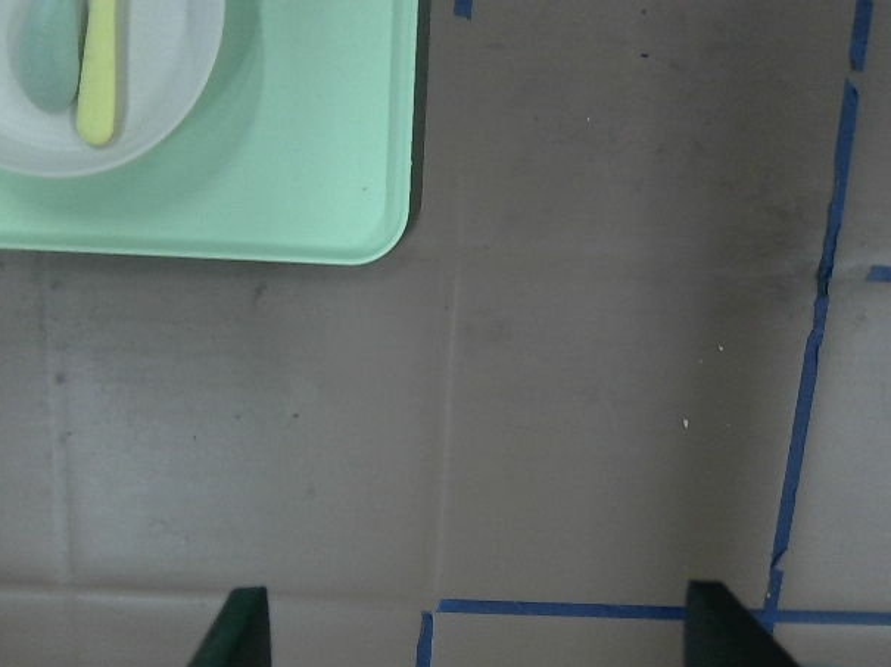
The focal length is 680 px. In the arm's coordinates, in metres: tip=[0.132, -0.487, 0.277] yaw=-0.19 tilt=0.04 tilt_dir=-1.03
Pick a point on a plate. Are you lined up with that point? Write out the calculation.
Plate: at (170, 50)
Spot straight below the gripper: (433, 388)
Offset right in the image ≈ -0.146 m
Offset up in the image ≈ 0.205 m
Image right, in the arm's axes = (cos(yaw), sin(yaw)) = (cos(-0.19), sin(-0.19)) = (0.982, -0.189)
Image up, in the arm's axes = (-sin(yaw), cos(yaw)) = (0.189, 0.982)
Move = offset right × image right + offset up × image up = -0.146 × (0.982, -0.189) + 0.205 × (0.189, 0.982) = (-0.105, 0.229) m
Goal = tip + move = (0.132, -0.487) + (-0.105, 0.229) = (0.027, -0.258) m
Length of the move = √((-0.105)² + 0.229²) = 0.252 m
Lined up (within 0.02 m)? 0.252 ≥ 0.02, so no
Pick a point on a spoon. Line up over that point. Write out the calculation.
Spoon: at (47, 47)
Spot straight below the gripper: (433, 388)
Offset right in the image ≈ -0.213 m
Offset up in the image ≈ 0.206 m
Image right, in the arm's axes = (cos(yaw), sin(yaw)) = (cos(-0.19), sin(-0.19)) = (0.982, -0.189)
Image up, in the arm's axes = (-sin(yaw), cos(yaw)) = (0.189, 0.982)
Move = offset right × image right + offset up × image up = -0.213 × (0.982, -0.189) + 0.206 × (0.189, 0.982) = (-0.170, 0.243) m
Goal = tip + move = (0.132, -0.487) + (-0.170, 0.243) = (-0.038, -0.244) m
Length of the move = √((-0.170)² + 0.243²) = 0.297 m
Already lined up (within 0.02 m)? 0.297 ≥ 0.02, so no
